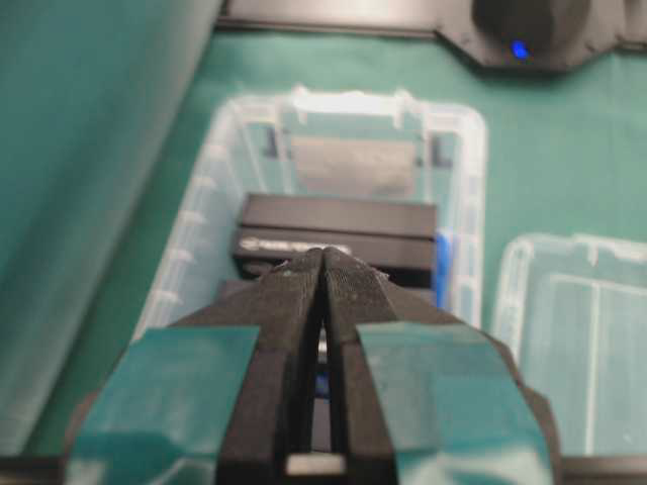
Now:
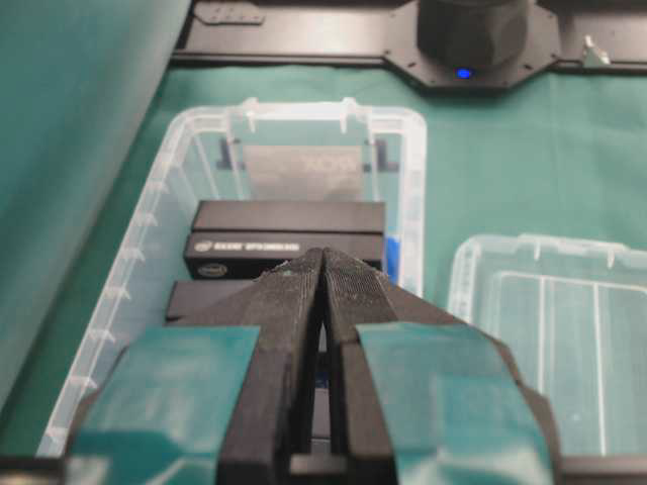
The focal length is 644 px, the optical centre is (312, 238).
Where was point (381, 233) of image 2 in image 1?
[431, 239]
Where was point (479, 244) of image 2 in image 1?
[532, 244]
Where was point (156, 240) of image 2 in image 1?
[203, 237]
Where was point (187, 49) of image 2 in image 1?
[231, 15]
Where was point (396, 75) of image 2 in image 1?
[448, 50]
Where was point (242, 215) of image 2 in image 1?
[288, 212]
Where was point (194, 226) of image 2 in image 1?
[241, 221]
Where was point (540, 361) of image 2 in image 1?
[590, 371]
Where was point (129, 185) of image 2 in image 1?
[171, 161]
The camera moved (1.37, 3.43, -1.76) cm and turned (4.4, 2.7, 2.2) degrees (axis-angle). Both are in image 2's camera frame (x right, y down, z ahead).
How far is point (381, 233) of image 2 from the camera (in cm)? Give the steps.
Match in image 1: (431, 239)
Lens distortion: small
With the camera's turn undone = (431, 239) rotated by (-4.4, -2.7, -2.2) degrees = (401, 284)
Disparity in y = 284 - 233 = 51 px
Pixels from centre = 284 - 238 = 46 px
Depth = (focal length * move down - pixels from centre * move ahead) / disparity = (644 * 3.43 - 46 * (-1.76)) / 51 = (2208.92 - (-80.96)) / 51 = 2289.88 / 51 = 44.9 cm
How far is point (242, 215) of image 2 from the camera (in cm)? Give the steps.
Match in image 1: (288, 212)
Lens distortion: small
With the camera's turn undone = (288, 212) rotated by (-4.4, -2.7, -2.2) degrees = (257, 263)
Disparity in y = 263 - 215 = 48 px
Pixels from centre = 263 - 238 = 25 px
Depth = (focal length * move down - pixels from centre * move ahead) / disparity = (644 * 3.43 - 25 * (-1.76)) / 48 = (2208.92 - (-44)) / 48 = 2252.92 / 48 = 46.9 cm
